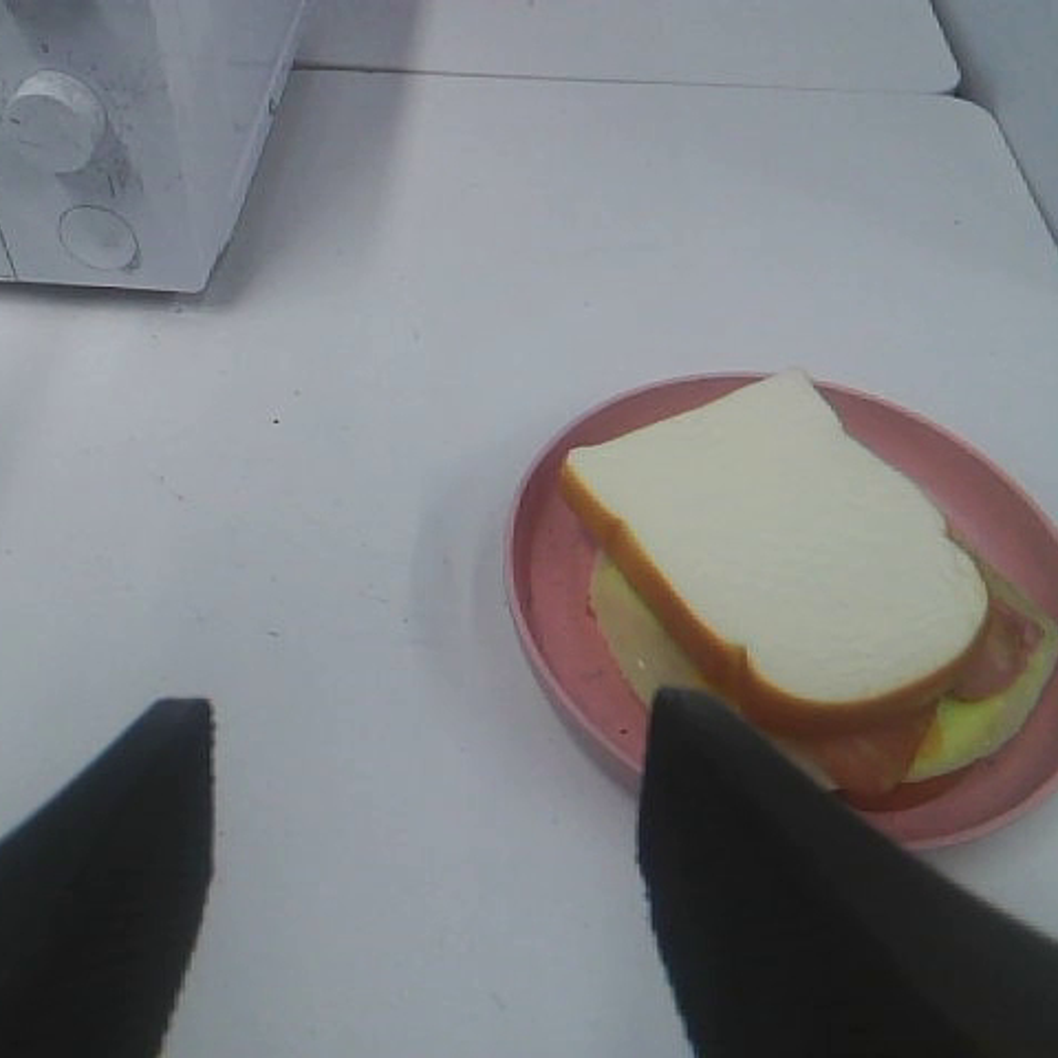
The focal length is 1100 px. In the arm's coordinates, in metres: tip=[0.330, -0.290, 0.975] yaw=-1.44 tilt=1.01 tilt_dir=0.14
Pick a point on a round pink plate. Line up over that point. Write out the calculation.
Round pink plate: at (545, 580)
Spot straight below the gripper: below the picture
Offset right in the picture ≈ 0.049 m
Offset up in the picture ≈ 0.175 m
Picture right, in the arm's axes = (cos(yaw), sin(yaw)) = (cos(-1.44), sin(-1.44)) = (0.130, -0.991)
Picture up, in the arm's axes = (-sin(yaw), cos(yaw)) = (0.991, 0.130)
Move = offset right × picture right + offset up × picture up = 0.049 × (0.130, -0.991) + 0.175 × (0.991, 0.130) = (0.180, -0.026) m
Target = tip + move = (0.330, -0.290) + (0.180, -0.026) = (0.510, -0.316) m
Length of the move = √(0.180² + (-0.026)²) = 0.182 m
Lined up before the move (within 0.02 m)? 0.182 ≥ 0.02, so no
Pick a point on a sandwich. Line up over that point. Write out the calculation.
Sandwich: at (776, 563)
Spot straight below the gripper: below the picture
Offset right in the picture ≈ 0.119 m
Offset up in the picture ≈ 0.152 m
Picture right, in the arm's axes = (cos(yaw), sin(yaw)) = (cos(-1.44), sin(-1.44)) = (0.130, -0.991)
Picture up, in the arm's axes = (-sin(yaw), cos(yaw)) = (0.991, 0.130)
Move = offset right × picture right + offset up × picture up = 0.119 × (0.130, -0.991) + 0.152 × (0.991, 0.130) = (0.166, -0.098) m
Target = tip + move = (0.330, -0.290) + (0.166, -0.098) = (0.496, -0.388) m
Length of the move = √(0.166² + (-0.098)²) = 0.193 m
Lined up before the move (within 0.02 m)? 0.193 ≥ 0.02, so no
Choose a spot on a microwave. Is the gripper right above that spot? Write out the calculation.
Microwave: at (117, 113)
Spot straight below the gripper: below the picture
Offset right in the picture ≈ -0.122 m
Offset up in the picture ≈ 0.354 m
Picture right, in the arm's axes = (cos(yaw), sin(yaw)) = (cos(-1.44), sin(-1.44)) = (0.130, -0.991)
Picture up, in the arm's axes = (-sin(yaw), cos(yaw)) = (0.991, 0.130)
Move = offset right × picture right + offset up × picture up = -0.122 × (0.130, -0.991) + 0.354 × (0.991, 0.130) = (0.335, 0.167) m
Target = tip + move = (0.330, -0.290) + (0.335, 0.167) = (0.665, -0.123) m
Length of the move = √(0.335² + 0.167²) = 0.374 m
Lined up (within 0.02 m)? 0.374 ≥ 0.02, so no
